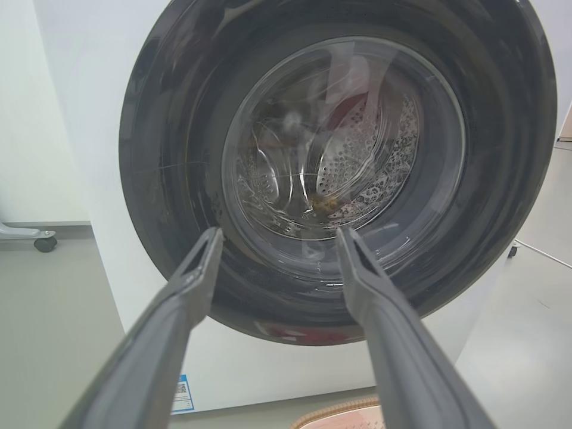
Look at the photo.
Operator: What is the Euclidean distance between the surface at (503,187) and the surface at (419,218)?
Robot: around 10.1 cm
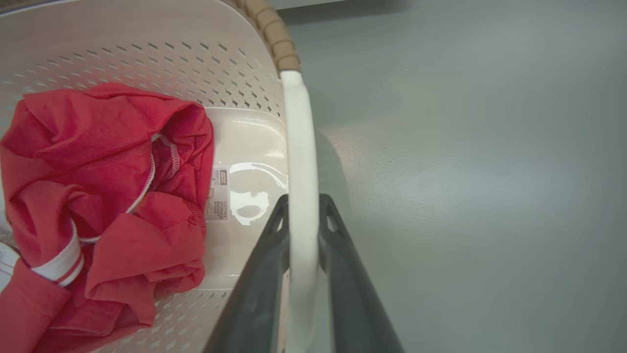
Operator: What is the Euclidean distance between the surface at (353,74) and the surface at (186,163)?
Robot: around 17.5 cm
